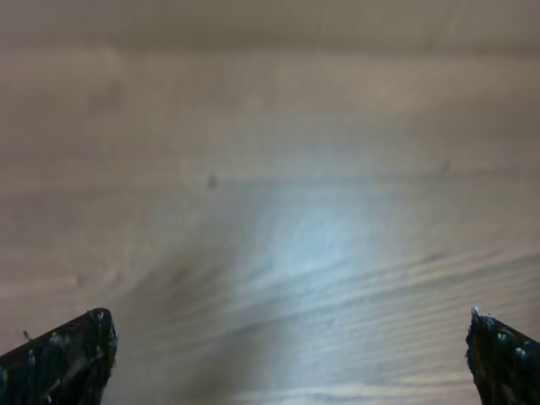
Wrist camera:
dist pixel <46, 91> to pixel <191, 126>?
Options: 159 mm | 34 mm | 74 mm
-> 159 mm
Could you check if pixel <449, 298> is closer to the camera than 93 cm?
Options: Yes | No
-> Yes
